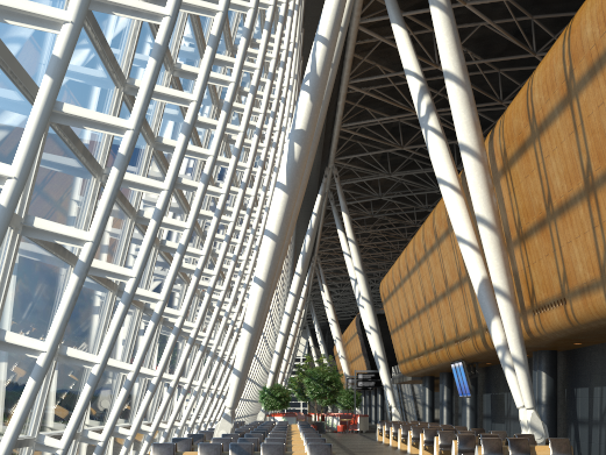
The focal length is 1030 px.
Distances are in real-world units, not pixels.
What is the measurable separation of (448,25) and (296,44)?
6.38m

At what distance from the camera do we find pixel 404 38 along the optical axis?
29.6 meters

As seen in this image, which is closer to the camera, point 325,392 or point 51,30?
point 51,30

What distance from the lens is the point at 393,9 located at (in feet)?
98.5

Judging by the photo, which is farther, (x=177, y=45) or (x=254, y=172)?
(x=254, y=172)

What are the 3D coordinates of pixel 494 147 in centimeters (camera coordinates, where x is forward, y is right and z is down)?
(2463, 440, -178)

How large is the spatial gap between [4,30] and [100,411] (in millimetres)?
9036

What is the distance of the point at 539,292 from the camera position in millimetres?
23415

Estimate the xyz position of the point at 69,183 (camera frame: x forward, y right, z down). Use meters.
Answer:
(11.44, -2.58, -0.49)

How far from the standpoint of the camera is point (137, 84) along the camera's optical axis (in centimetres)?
1283

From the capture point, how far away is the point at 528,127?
21.6 metres

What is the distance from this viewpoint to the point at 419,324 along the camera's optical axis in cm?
4289

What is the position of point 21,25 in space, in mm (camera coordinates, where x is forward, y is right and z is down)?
(7283, -1937, -1372)

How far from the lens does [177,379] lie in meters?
20.2

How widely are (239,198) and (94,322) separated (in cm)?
691

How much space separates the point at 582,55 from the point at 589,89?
21.6 inches

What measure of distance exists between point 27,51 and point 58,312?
2.33 m

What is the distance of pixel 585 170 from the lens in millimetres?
18732

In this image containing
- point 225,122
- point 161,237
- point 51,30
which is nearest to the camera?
point 51,30

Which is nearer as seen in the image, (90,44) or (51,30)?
(51,30)

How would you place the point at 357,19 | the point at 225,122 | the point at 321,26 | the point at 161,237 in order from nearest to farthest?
the point at 225,122
the point at 161,237
the point at 321,26
the point at 357,19

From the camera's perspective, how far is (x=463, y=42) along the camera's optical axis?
44.3m

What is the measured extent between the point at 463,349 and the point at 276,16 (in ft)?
41.3
